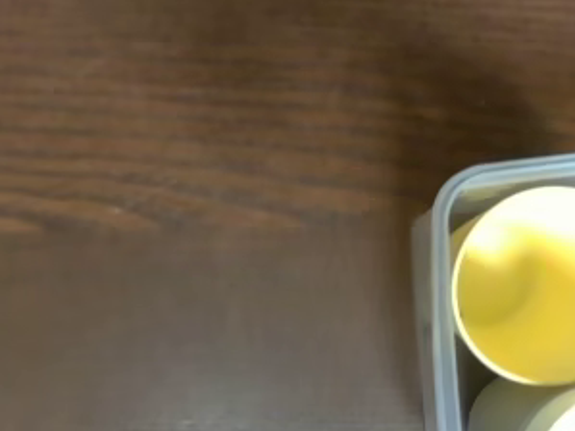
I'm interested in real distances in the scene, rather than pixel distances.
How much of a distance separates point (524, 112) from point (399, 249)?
0.10 meters

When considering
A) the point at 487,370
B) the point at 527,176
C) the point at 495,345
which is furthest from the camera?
the point at 487,370

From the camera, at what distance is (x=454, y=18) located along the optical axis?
33.0cm

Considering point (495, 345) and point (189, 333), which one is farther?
point (189, 333)

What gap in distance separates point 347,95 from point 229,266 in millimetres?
106

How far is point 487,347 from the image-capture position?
0.28 m

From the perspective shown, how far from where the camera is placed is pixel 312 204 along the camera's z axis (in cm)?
32.2

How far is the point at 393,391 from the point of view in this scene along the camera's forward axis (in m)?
0.32

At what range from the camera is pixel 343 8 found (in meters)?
0.33

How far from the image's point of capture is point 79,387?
0.31 meters

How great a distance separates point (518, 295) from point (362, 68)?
5.51 inches

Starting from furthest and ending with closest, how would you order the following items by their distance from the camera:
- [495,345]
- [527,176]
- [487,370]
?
1. [487,370]
2. [495,345]
3. [527,176]

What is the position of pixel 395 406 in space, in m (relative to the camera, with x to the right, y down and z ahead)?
(0.056, 0.099, 0.315)

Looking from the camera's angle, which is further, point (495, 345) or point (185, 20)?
point (185, 20)

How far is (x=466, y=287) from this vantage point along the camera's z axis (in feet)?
1.02

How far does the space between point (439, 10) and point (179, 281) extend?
0.634 feet

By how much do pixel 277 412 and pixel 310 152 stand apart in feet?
0.44

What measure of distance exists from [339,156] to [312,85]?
3.9 cm

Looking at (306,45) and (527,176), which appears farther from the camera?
(306,45)

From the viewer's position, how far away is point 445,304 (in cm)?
22.4

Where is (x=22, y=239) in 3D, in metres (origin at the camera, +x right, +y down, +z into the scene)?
(-0.134, 0.013, 0.318)

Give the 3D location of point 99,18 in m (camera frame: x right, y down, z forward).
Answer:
(-0.095, -0.099, 0.327)

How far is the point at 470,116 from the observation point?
32.6 centimetres
